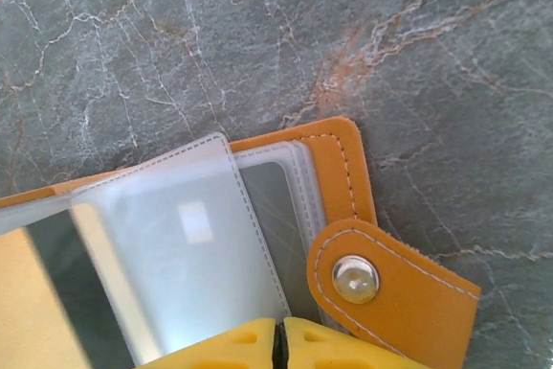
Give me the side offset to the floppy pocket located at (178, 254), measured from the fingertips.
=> Left by 1.1 inches.
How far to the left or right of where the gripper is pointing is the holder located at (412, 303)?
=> Right by 1.0 inches.
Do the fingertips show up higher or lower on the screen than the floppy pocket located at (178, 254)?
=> Lower.
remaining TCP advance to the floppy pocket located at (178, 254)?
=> 0.5 inches.
